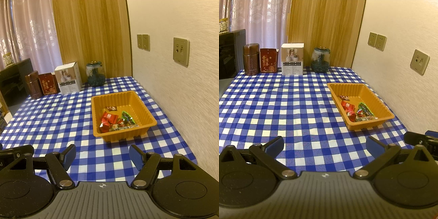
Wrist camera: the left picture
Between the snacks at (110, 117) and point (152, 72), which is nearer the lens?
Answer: The snacks at (110, 117)
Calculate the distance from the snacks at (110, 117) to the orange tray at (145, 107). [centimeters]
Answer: 14.6 cm
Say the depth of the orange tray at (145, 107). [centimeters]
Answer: 48.3 cm
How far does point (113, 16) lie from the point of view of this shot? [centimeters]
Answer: 69.8 cm
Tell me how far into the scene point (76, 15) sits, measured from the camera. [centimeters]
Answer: 65.7 cm
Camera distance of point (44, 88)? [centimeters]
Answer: 81.5 cm
